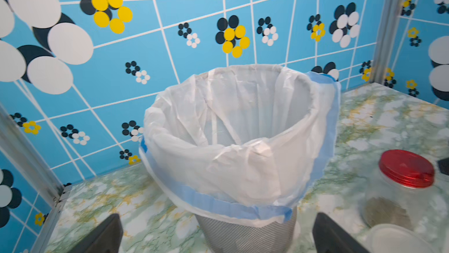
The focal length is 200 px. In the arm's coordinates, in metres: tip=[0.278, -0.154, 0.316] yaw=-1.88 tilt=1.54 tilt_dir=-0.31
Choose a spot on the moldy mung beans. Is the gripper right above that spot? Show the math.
Moldy mung beans: at (385, 211)
Going straight down, the gripper lands: below the image
Offset right in the image ≈ 0.250 m
Offset up in the image ≈ 0.150 m
Image right, in the arm's axes = (cos(yaw), sin(yaw)) = (cos(-1.88), sin(-1.88)) = (-0.304, -0.953)
Image up, in the arm's axes = (-sin(yaw), cos(yaw)) = (0.953, -0.304)
Move = offset right * image right + offset up * image up = 0.250 * (-0.304, -0.953) + 0.150 * (0.953, -0.304) = (0.067, -0.284) m
New position = tip + move = (0.278, -0.154) + (0.067, -0.284) = (0.345, -0.438) m
Distance to move = sqrt(0.067^2 + (-0.284)^2) = 0.292 m
Lined up (within 0.02 m)? 0.292 >= 0.02, so no
